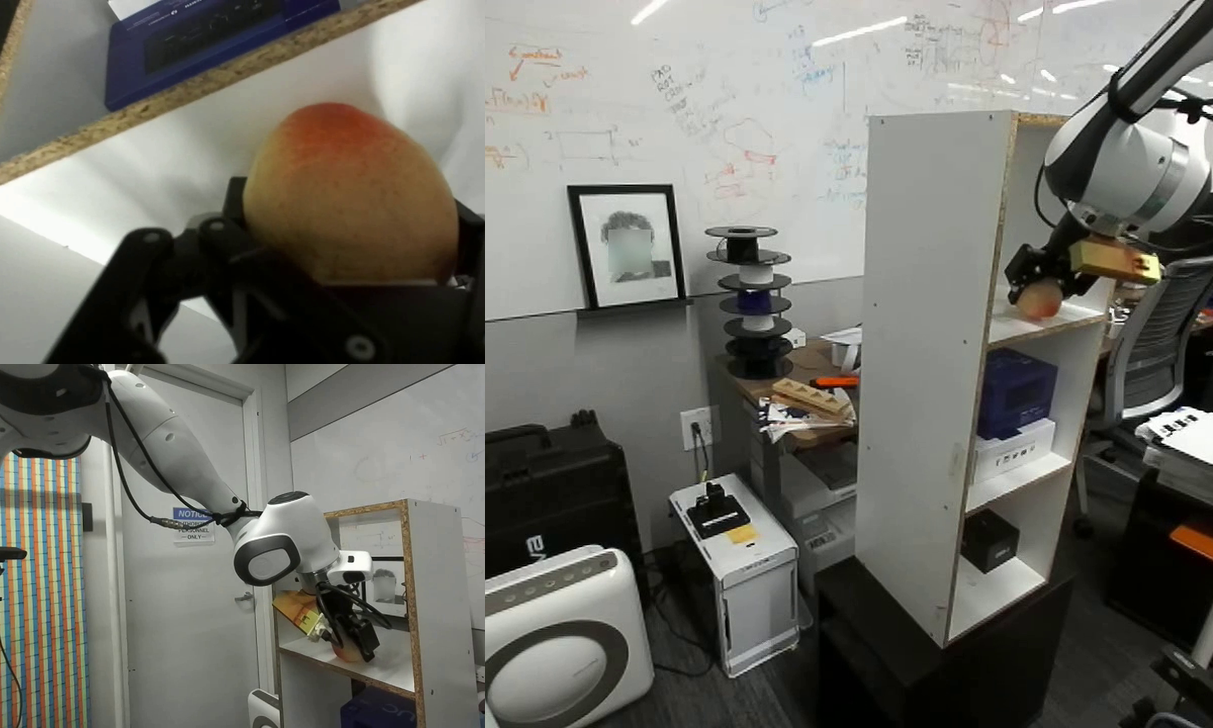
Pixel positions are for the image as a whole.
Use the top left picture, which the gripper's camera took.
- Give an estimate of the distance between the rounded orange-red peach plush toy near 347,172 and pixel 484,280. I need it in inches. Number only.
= 1.9
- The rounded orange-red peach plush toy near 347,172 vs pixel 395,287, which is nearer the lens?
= pixel 395,287
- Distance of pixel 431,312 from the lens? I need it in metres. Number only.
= 0.082
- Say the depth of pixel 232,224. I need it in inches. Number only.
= 4.7
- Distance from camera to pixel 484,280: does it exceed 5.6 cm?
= Yes.
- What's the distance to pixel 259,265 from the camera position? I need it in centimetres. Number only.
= 9.1
